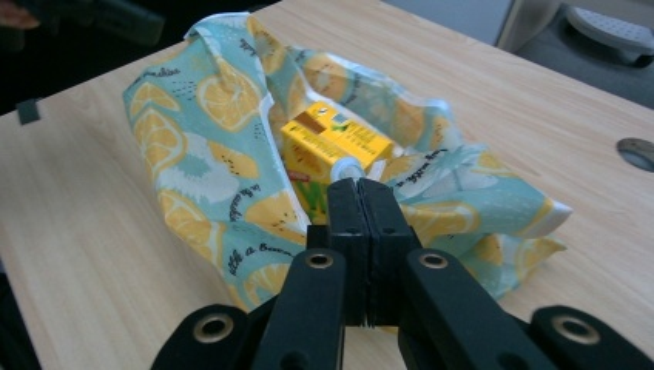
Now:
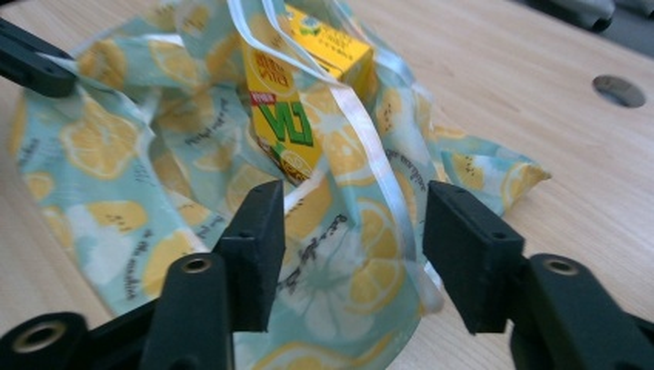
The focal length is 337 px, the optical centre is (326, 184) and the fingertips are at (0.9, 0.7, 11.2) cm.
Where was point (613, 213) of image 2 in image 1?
[634, 283]
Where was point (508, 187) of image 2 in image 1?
[522, 256]
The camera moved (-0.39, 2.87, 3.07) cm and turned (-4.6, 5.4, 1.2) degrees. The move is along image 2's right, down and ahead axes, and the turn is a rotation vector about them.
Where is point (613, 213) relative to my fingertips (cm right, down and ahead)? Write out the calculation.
Match in image 1: (634, 283)
Lens distortion: small
Without the rotation = (634, 283) rotated by (4.6, -5.4, -1.2) degrees = (577, 242)
Parallax in x = 577 - 613 = -36 px
Pixels from centre = 577 - 326 = 251 px
Depth = (focal length × move right - pixels from centre × move ahead) / parallax = (337 × (-0.39) - 251 × 3.07) / (-36) = (-131.43 - 770.57) / (-36) = -902 / (-36) = 25.1 cm
Right of the camera ≈ 21.6 cm
Down from the camera ≈ 2.2 cm
Offset = (right, down, depth) - fingertips = (21.6, 2.2, 25.1) - (0.9, 0.7, 11.2) = (20.7, 1.5, 13.9) cm
If I closed now, would that point be between the fingertips? no
